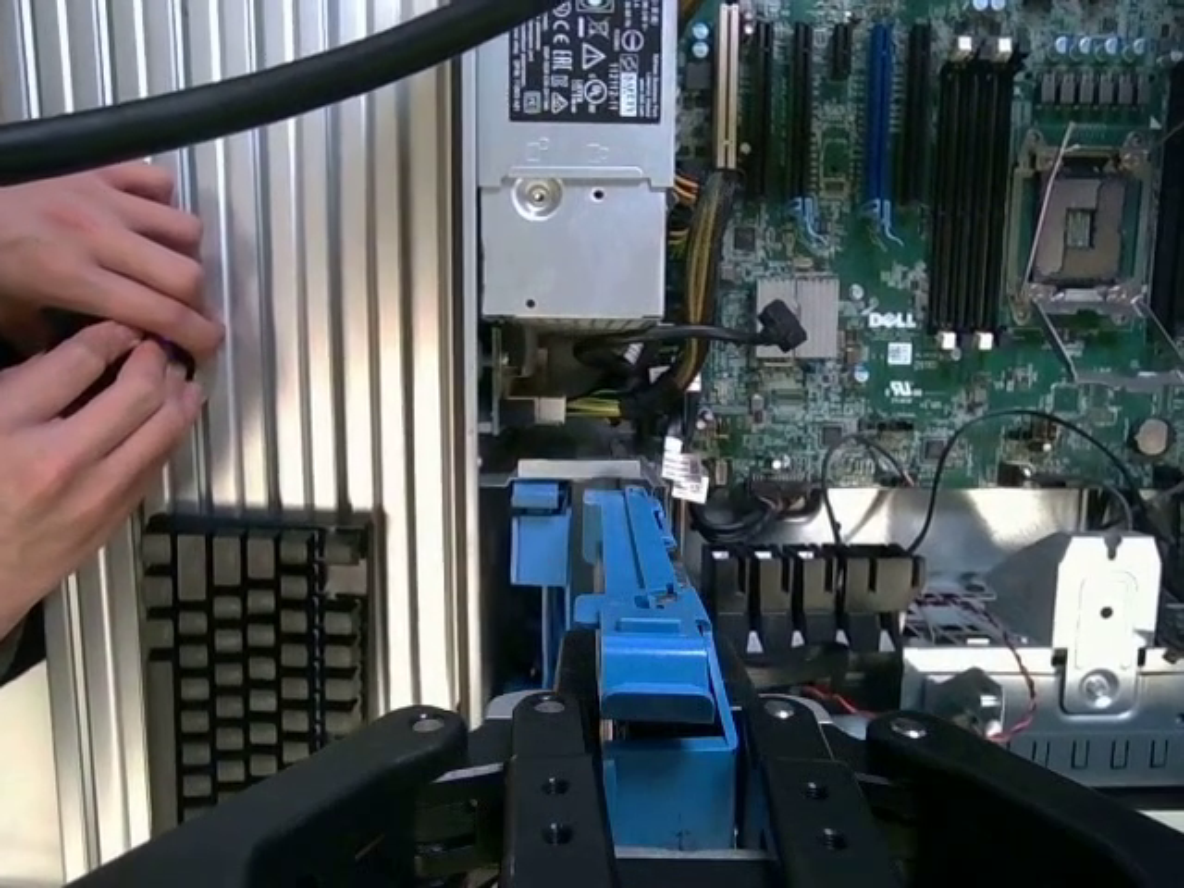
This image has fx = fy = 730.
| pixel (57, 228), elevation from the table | 3.1 inches |
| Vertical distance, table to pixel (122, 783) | 0.0 inches |
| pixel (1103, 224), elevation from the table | 0.7 inches |
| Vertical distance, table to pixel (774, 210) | 0.7 inches |
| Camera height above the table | 16.6 inches |
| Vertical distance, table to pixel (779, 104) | 0.7 inches |
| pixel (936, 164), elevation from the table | 0.7 inches |
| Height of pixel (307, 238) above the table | 0.0 inches |
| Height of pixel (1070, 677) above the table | 3.8 inches |
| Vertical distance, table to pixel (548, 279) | 6.6 inches |
